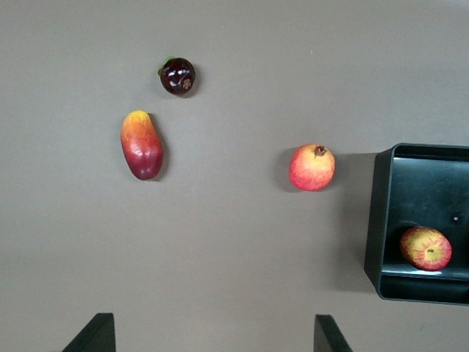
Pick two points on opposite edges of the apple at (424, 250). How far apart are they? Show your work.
Physical size: about 6.9 cm
Edges: (421, 268), (429, 227)
Size in pixels = sqrt((429 - 421)^2 + (268 - 227)^2) = 42 px
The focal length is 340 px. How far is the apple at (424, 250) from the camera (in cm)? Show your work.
Distance = focal length * physical size / size in pixels = 340 * 6.9 / 42 = 55.9 cm
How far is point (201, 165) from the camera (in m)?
0.63
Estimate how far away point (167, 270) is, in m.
0.65
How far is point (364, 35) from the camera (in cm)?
58.1
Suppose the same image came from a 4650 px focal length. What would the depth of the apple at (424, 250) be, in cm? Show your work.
Distance = focal length * physical size / size in pixels = 4650 * 6.9 / 42 = 763.9 cm
